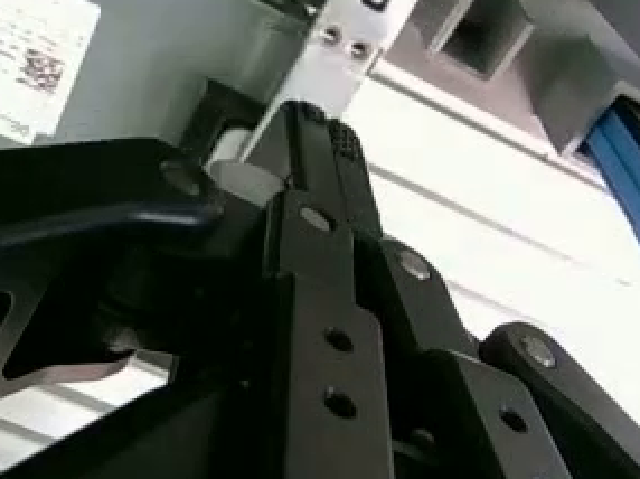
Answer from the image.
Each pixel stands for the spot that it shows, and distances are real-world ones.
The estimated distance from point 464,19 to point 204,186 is 10 inches.
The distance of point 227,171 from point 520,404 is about 2 inches.
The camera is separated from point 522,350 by 5 inches.
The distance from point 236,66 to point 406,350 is 5 inches.
